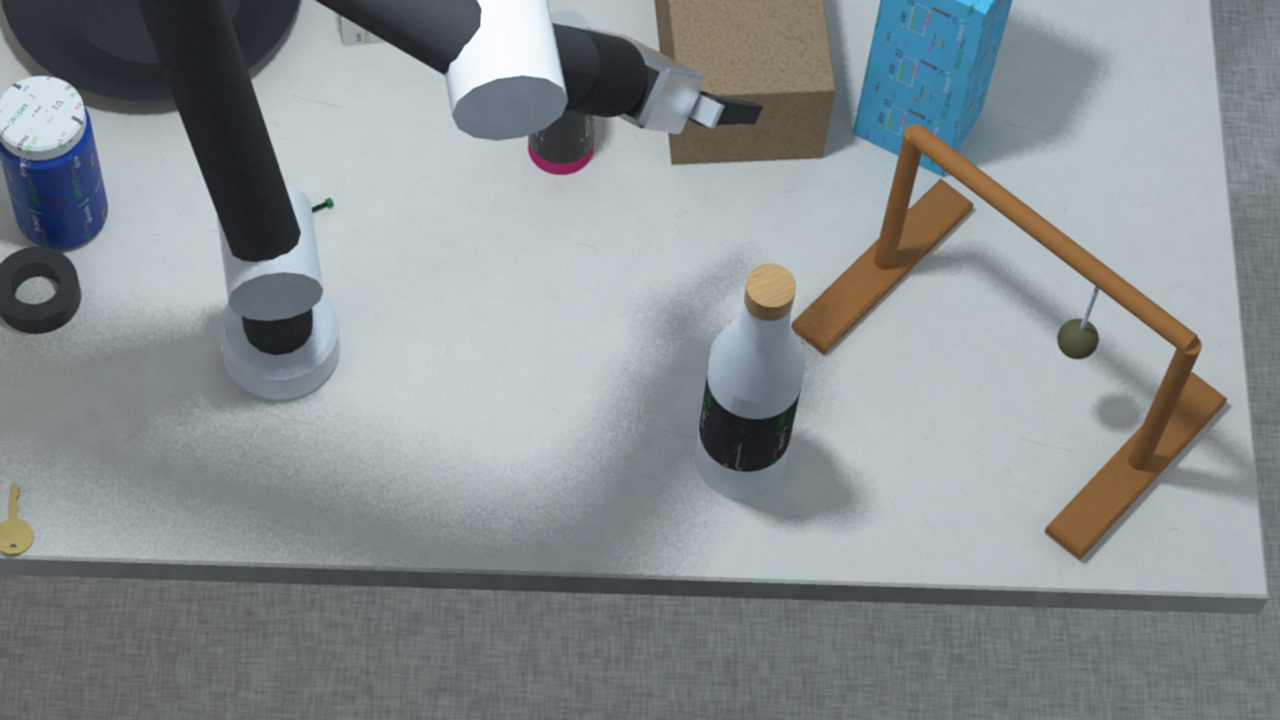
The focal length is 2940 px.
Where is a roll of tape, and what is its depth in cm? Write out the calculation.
Pixel: (44, 311)
Edge pixels: (40, 247), (40, 333)
Size in the image = 333 - 247 = 86 px
Actual size ~ 6.0 cm
Distance = focal length * actual size / size in the image = 2940 * 6.0 / 86 = 205.1 cm
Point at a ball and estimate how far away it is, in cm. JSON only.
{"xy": [1077, 339], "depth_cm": 189.1}
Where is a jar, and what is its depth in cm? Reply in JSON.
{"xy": [51, 163], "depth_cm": 190.8}
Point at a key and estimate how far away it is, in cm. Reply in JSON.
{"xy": [15, 529], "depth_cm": 190.0}
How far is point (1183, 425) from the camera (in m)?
1.97
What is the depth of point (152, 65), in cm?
207.3
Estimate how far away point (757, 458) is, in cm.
189.0
